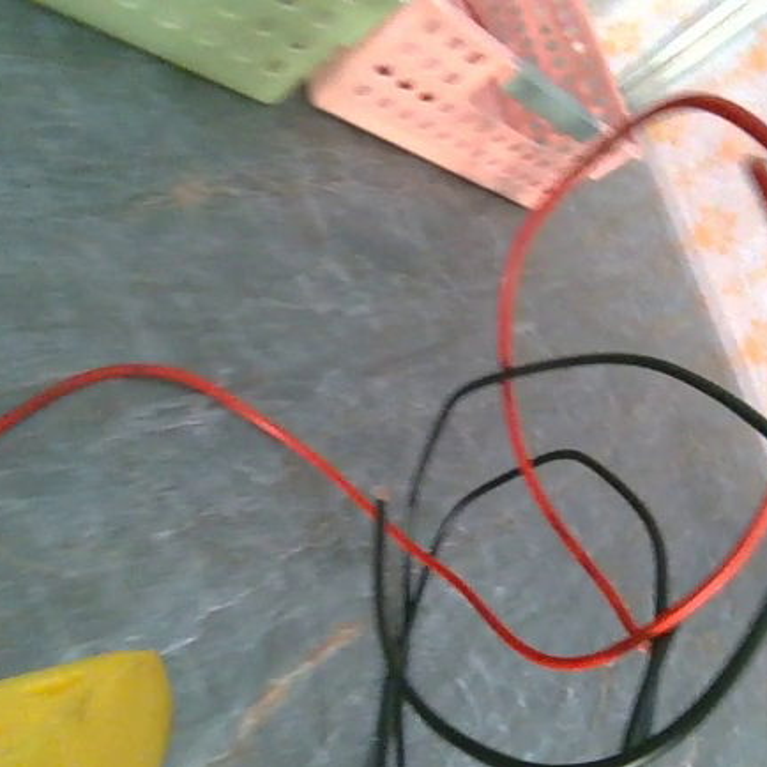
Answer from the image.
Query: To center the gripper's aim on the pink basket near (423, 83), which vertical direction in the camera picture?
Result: up
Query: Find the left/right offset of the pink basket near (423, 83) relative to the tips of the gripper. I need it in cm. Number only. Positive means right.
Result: -3.7
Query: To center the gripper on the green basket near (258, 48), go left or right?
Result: left
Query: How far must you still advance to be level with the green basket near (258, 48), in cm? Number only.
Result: 23.7
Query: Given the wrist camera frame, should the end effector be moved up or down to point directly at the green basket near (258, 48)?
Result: up
